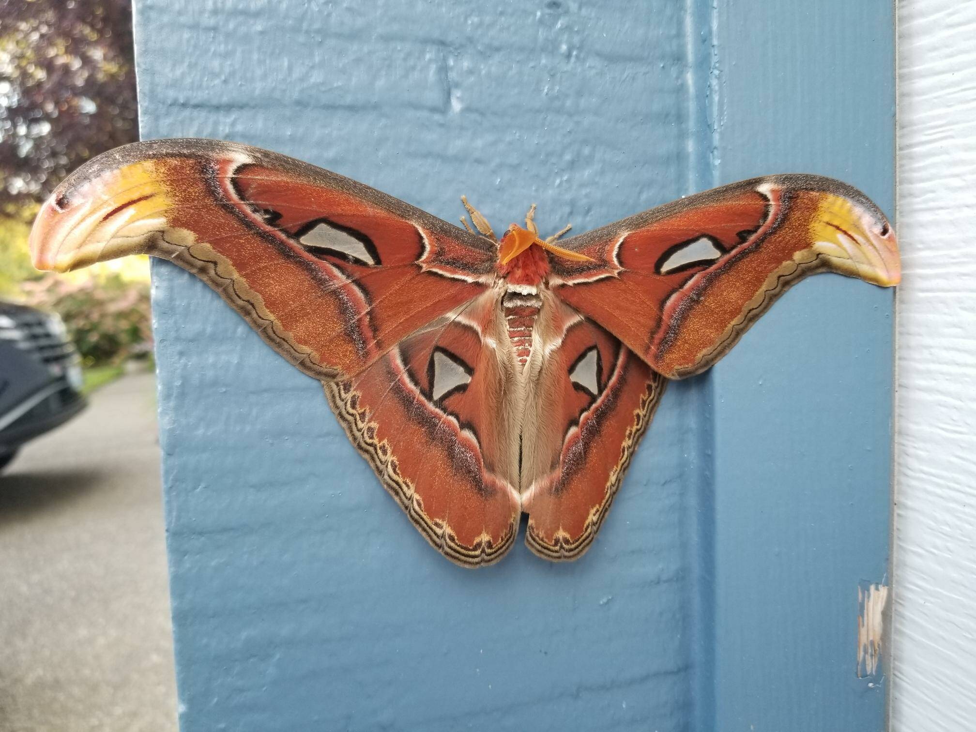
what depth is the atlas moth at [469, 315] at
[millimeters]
230 mm, roughly.
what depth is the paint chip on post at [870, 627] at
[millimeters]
253 mm, roughly.
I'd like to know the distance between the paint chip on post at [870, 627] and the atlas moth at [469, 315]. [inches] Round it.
roughly 6 in
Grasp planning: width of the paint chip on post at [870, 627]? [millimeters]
Approximately 7 mm.
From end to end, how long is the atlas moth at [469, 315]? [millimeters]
That's around 216 mm.
